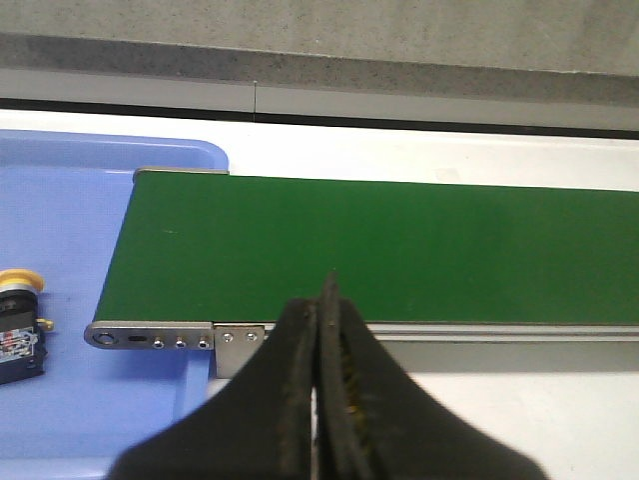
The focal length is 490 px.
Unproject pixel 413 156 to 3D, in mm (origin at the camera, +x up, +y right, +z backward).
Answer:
(75, 114, -599)

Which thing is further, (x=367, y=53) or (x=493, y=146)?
(x=493, y=146)

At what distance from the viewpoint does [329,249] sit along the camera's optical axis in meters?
0.386

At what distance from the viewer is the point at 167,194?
407 millimetres

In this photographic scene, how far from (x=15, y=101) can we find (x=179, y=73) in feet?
0.656

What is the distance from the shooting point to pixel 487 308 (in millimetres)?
362

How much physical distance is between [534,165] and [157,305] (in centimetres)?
48.4

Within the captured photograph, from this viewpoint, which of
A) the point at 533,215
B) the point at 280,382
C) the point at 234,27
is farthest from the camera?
the point at 234,27

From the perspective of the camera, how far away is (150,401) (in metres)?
0.352

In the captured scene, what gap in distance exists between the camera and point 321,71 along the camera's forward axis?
0.565 m

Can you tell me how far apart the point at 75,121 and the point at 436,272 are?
44.6 cm

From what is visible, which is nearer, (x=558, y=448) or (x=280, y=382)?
(x=280, y=382)

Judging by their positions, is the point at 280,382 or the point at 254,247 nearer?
the point at 280,382

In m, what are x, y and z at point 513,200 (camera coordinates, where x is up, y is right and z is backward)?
(0.016, 0.178, -0.452)

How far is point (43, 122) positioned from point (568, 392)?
1.951 feet

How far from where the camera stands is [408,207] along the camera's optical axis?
0.431 metres

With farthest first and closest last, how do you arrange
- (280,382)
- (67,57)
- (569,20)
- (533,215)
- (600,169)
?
1. (569,20)
2. (600,169)
3. (67,57)
4. (533,215)
5. (280,382)

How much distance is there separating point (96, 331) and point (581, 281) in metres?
0.358

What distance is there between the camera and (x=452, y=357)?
1.326 ft

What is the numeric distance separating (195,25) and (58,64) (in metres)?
0.153

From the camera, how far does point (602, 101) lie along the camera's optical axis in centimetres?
63.2

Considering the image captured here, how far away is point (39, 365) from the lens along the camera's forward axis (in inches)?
13.88

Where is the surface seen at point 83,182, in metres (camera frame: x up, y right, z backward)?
(0.035, -0.239, -0.496)
